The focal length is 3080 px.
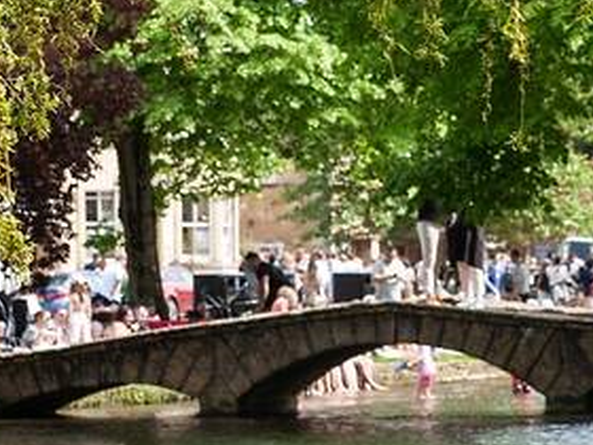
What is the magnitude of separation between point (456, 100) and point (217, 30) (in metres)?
11.5

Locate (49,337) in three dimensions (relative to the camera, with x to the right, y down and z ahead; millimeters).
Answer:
(-4176, 1958, 52506)

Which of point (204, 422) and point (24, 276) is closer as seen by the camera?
point (24, 276)

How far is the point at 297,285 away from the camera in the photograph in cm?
6639

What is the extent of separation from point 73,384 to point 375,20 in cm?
3497

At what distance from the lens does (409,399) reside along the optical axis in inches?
1959

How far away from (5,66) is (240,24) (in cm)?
3683

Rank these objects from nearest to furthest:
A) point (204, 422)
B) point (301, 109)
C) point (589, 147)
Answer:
1. point (204, 422)
2. point (301, 109)
3. point (589, 147)

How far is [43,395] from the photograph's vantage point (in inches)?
1827

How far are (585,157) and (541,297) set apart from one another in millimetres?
4229

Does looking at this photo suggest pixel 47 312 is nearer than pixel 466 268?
No

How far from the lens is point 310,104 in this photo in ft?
167

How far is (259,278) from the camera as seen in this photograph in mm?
55477

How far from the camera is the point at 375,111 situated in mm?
49969

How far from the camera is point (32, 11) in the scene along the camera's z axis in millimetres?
12449

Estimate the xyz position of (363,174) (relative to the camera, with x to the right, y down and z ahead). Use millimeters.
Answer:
(1288, -921, 59619)

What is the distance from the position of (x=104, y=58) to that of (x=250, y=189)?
28.5 ft

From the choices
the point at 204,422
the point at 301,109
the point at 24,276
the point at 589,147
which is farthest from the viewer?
the point at 589,147

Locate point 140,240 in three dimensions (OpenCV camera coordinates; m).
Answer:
(-2.74, 0.32, 54.57)

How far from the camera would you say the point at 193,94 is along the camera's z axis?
5082 centimetres

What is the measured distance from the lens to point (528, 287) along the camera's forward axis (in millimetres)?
77223

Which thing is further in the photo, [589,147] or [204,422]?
[589,147]

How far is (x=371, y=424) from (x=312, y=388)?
1189cm
